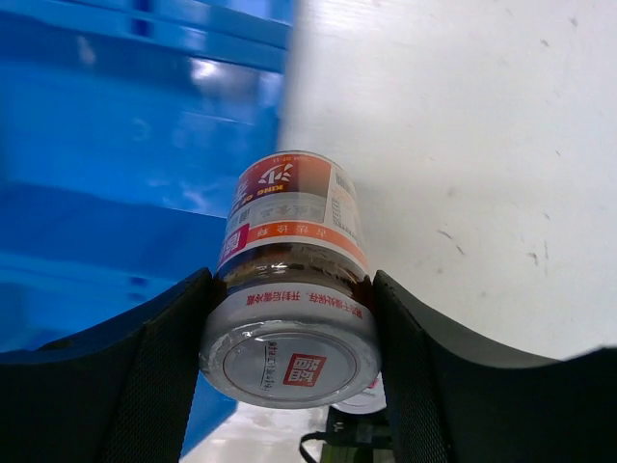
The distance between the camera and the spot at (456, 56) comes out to 28.0 cm.
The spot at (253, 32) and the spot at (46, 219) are 20.4 cm apart.
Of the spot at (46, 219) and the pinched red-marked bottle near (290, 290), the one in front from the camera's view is the pinched red-marked bottle near (290, 290).
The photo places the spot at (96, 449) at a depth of 7.2 cm.
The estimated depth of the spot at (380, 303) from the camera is 12.6 cm.
